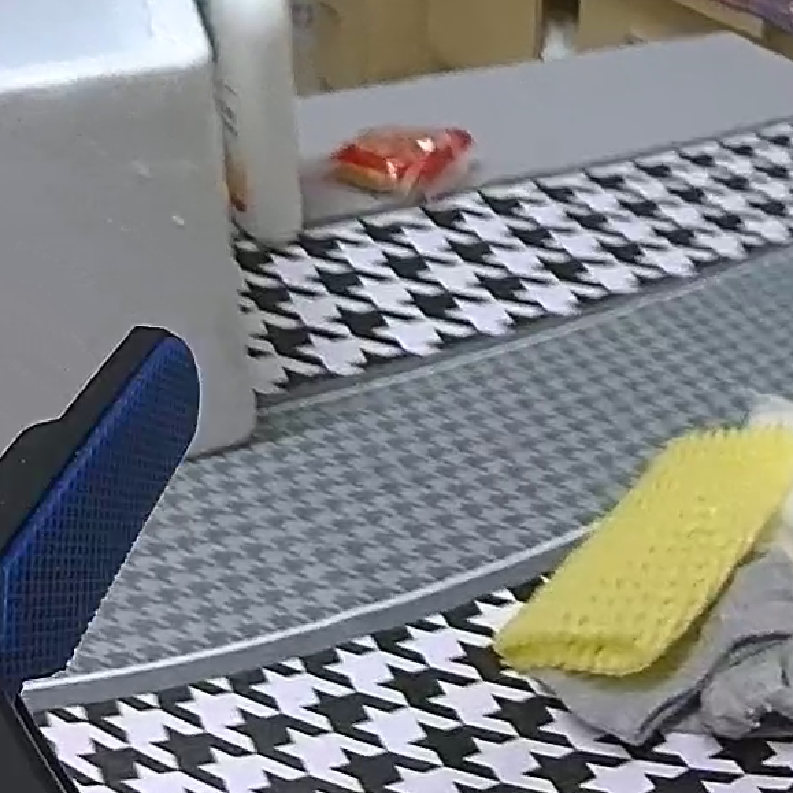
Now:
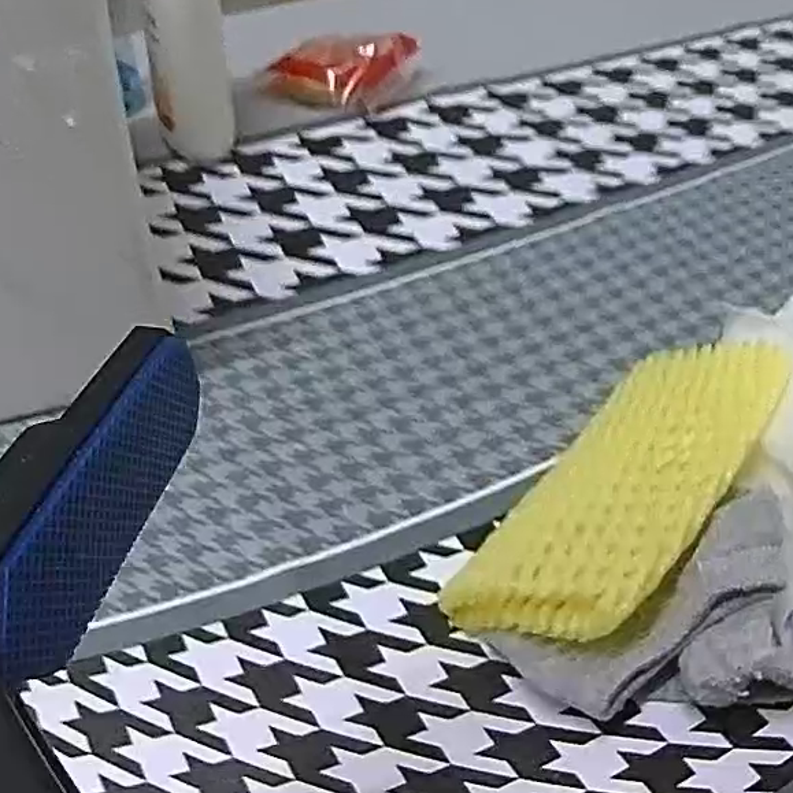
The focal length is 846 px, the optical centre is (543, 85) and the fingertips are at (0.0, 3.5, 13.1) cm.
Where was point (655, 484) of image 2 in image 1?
[685, 545]
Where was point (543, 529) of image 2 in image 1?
[587, 582]
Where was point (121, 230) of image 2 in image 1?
[217, 314]
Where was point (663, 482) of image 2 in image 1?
[692, 544]
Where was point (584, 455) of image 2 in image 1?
[623, 520]
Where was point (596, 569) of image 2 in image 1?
[633, 615]
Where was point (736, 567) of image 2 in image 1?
[753, 618]
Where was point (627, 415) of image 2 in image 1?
[662, 486]
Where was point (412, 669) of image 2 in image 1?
[469, 701]
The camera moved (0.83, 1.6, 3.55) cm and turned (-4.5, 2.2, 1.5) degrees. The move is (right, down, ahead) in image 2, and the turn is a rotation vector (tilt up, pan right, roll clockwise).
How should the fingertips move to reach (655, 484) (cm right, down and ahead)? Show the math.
In image 1: (685, 545)
Lens distortion: too large to triangulate
Depth ~ 19.7 cm
Right of the camera ~ 2.9 cm
Down from the camera ~ 10.2 cm
Offset = (right, down, depth) - fingertips = (2.9, 10.2, 19.7) - (0.0, 3.5, 13.1) = (2.9, 6.7, 6.6) cm
Would the fingertips close on that exact spot? no
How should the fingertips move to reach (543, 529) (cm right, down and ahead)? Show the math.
In image 1: (587, 582)
Lens distortion: too large to triangulate
Depth ~ 19.5 cm
Right of the camera ~ 0.0 cm
Down from the camera ~ 11.4 cm
Offset = (right, down, depth) - fingertips = (0.0, 11.4, 19.5) - (0.0, 3.5, 13.1) = (0.0, 7.9, 6.4) cm
Would the fingertips close on that exact spot? no
